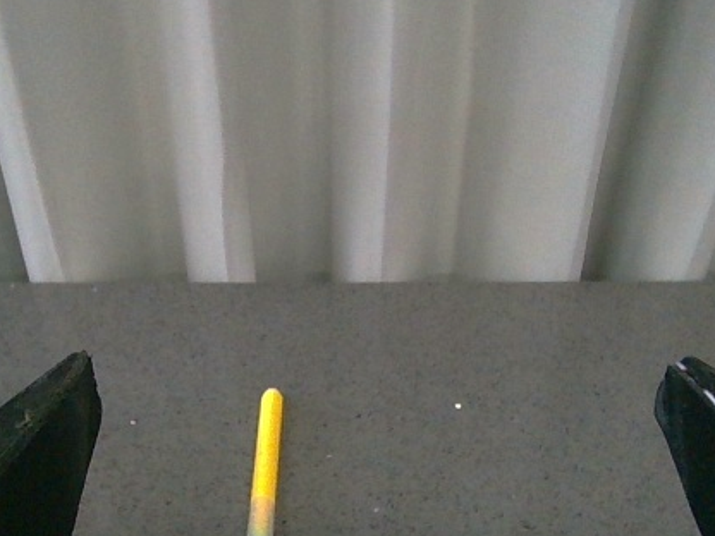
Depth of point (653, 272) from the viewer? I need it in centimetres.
68.6 cm.
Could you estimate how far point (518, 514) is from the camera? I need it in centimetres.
44.0 cm.
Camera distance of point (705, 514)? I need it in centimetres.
9.5 cm.
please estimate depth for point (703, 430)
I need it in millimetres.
94 mm.
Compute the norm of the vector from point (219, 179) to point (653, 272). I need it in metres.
0.428 m.
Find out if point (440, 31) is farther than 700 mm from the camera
No.
